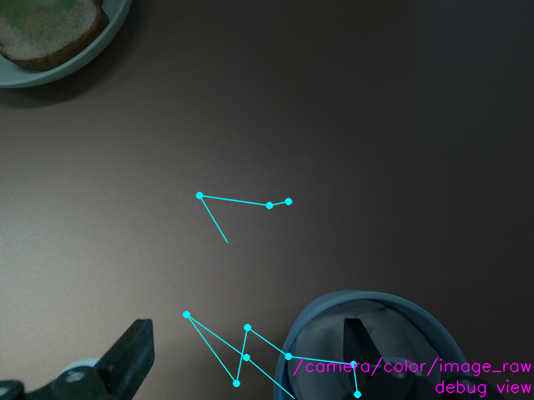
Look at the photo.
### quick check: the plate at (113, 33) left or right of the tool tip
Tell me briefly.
I'd say left.

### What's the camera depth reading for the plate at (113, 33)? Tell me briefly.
10.4 inches, roughly.

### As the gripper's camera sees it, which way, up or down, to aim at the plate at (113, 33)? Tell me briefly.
Up, as the camera sees it.

